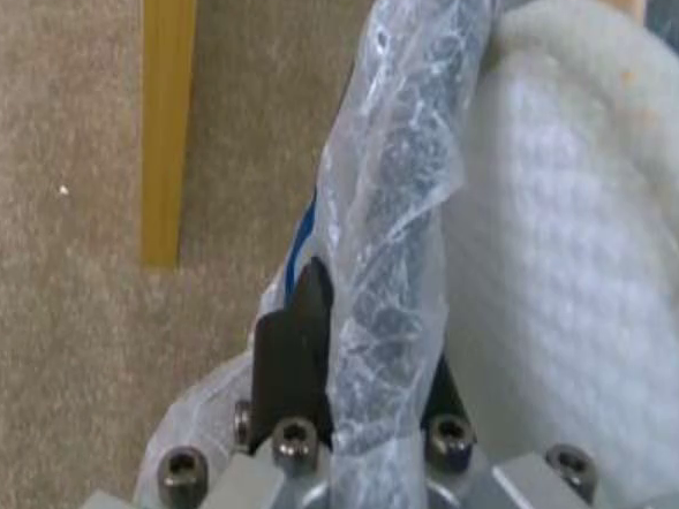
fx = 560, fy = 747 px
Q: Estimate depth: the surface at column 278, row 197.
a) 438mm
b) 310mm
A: a
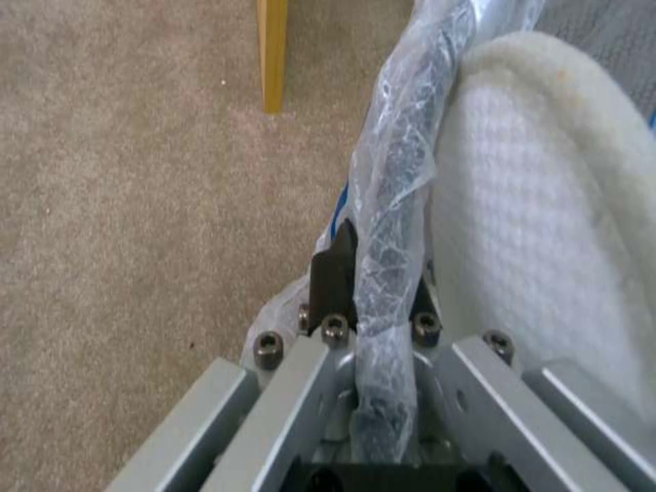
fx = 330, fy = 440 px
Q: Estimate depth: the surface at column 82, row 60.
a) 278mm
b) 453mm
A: b
